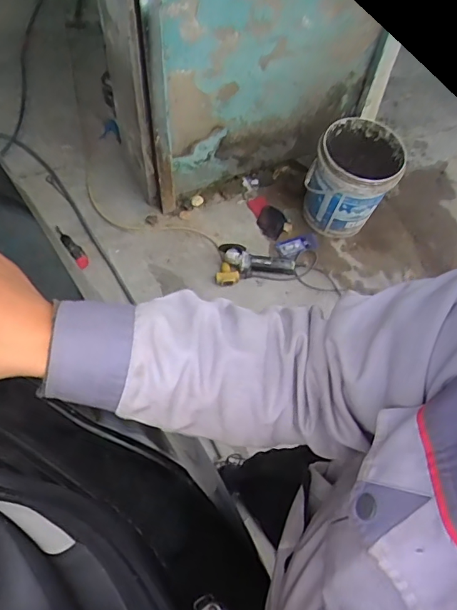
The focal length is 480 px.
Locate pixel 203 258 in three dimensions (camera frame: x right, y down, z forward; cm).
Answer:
(-8.8, -16.4, 172.1)

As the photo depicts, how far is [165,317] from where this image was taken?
35.3cm

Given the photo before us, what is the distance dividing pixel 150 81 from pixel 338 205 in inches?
28.29

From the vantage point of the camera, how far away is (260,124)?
1.651 metres

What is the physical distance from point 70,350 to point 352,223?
1.559 metres

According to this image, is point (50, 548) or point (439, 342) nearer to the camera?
point (439, 342)

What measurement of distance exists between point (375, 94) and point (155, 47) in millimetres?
876

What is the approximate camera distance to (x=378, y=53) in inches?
61.81

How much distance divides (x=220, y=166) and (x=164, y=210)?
26.4cm

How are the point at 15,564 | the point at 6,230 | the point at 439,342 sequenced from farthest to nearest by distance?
the point at 6,230 → the point at 15,564 → the point at 439,342

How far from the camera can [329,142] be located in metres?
1.615

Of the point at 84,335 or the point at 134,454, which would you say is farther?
the point at 134,454

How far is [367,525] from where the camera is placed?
0.885 ft

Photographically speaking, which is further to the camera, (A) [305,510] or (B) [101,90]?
(B) [101,90]

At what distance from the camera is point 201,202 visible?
182.0 cm

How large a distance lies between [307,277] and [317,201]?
0.871 ft

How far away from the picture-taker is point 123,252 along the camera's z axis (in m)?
1.740

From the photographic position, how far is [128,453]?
54.7 cm

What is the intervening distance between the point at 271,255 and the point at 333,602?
145.6cm

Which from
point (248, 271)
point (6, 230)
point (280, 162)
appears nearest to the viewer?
point (6, 230)

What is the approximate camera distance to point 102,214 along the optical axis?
177.8 cm

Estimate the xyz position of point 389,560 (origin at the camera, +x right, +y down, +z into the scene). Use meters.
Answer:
(0.087, 0.139, 0.262)

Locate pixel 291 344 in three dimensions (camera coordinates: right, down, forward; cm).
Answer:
(4.7, 3.0, 35.9)
